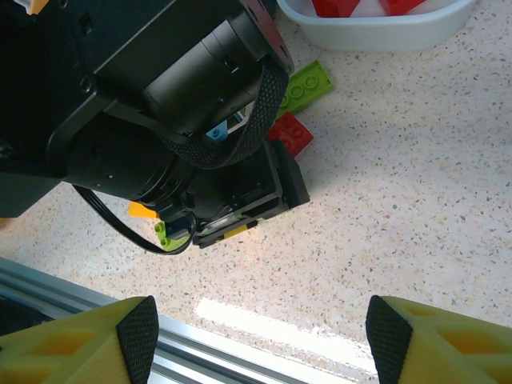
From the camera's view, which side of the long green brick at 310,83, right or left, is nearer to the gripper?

Left

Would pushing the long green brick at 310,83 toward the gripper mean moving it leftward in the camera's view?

Yes

